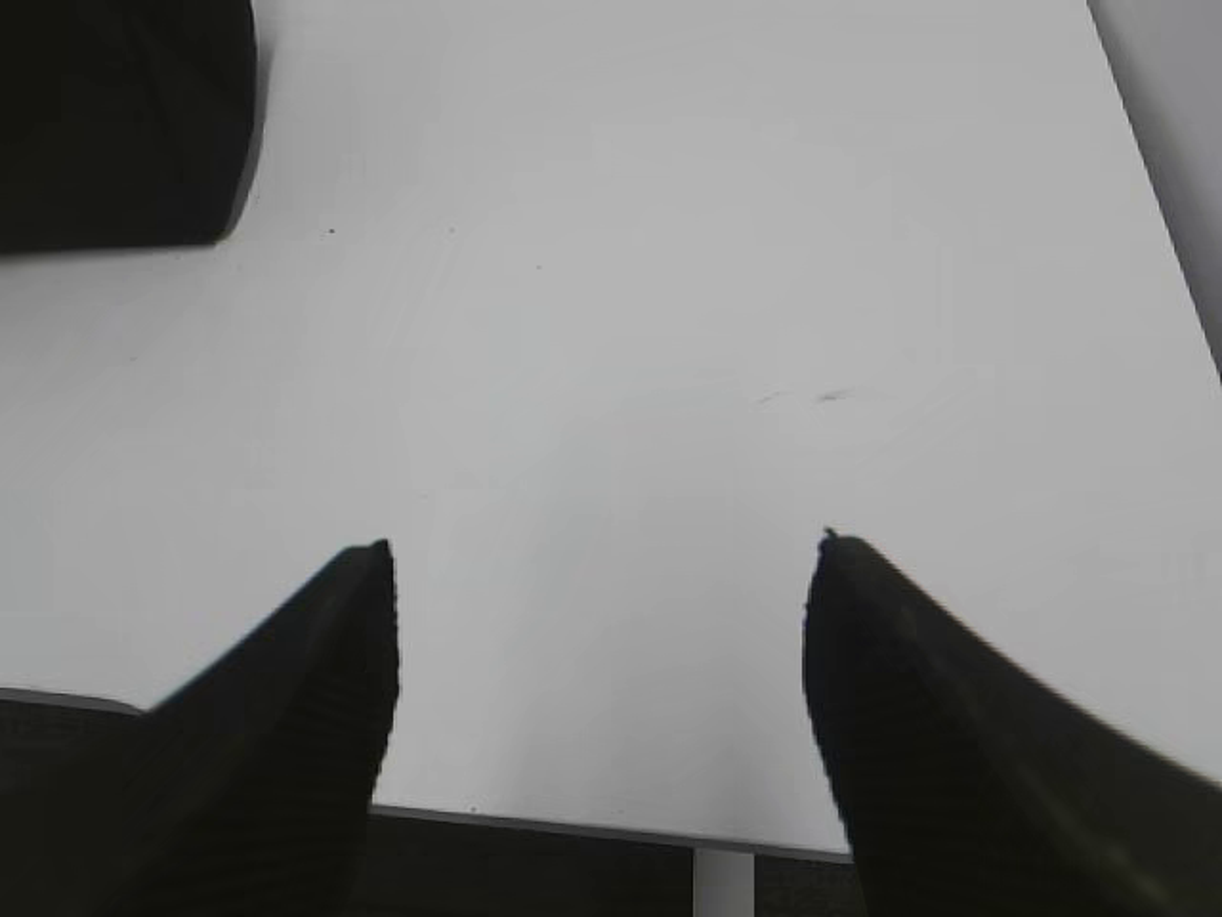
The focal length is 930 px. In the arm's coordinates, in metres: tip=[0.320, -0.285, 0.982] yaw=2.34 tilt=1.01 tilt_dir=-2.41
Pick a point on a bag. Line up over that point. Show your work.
Bag: pixel (115, 115)
Where the gripper would land: (559, 883)
Offset right in the image ≈ -0.186 m
Offset up in the image ≈ 0.277 m
Image right, in the arm's axes = (cos(yaw), sin(yaw)) = (cos(2.34), sin(2.34)) = (-0.696, 0.718)
Image up, in the arm's axes = (-sin(yaw), cos(yaw)) = (-0.718, -0.696)
Move = offset right × image right + offset up × image up = -0.186 × (-0.696, 0.718) + 0.277 × (-0.718, -0.696) = (-0.069, -0.326) m
New position = tip + move = (0.320, -0.285) + (-0.069, -0.326) = (0.251, -0.611) m
Distance to move = √((-0.069)² + (-0.326)²) = 0.333 m
Lined up to begin with (within 0.02 m)? 0.333 ≥ 0.02, so no
